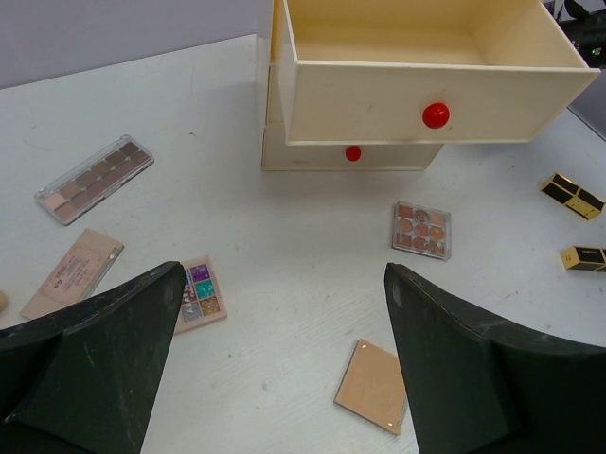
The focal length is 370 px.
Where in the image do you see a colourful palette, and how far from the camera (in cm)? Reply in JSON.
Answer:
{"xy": [202, 293], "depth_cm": 39.1}

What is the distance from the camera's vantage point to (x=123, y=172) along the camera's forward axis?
44.8 centimetres

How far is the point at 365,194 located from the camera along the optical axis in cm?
48.3

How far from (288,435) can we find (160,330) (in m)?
0.266

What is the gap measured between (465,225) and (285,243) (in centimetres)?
23.7

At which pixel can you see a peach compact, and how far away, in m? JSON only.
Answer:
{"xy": [372, 386], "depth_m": 0.362}

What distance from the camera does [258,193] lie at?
0.464 m

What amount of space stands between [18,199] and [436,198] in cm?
50.9

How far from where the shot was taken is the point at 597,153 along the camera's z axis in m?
0.577

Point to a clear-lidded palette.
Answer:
(421, 229)

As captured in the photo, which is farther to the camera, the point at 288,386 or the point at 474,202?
the point at 474,202

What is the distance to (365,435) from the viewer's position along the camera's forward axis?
34.7 cm

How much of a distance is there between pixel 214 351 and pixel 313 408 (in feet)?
0.363

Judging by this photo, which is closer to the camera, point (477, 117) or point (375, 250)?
point (477, 117)

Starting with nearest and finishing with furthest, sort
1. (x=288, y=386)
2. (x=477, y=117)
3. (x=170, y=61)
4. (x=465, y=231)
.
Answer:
(x=477, y=117), (x=288, y=386), (x=465, y=231), (x=170, y=61)

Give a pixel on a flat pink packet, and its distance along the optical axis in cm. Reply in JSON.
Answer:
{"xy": [71, 273], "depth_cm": 37.6}

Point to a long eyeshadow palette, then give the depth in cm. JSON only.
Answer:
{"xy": [95, 177], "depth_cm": 44.0}

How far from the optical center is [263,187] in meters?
0.469

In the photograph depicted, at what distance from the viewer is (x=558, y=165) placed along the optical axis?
0.553 m

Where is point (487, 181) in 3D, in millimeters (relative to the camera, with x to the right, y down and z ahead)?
(270, -70, 520)

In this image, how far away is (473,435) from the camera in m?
0.077

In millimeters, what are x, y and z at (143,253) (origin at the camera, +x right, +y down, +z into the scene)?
(-167, 26, 407)
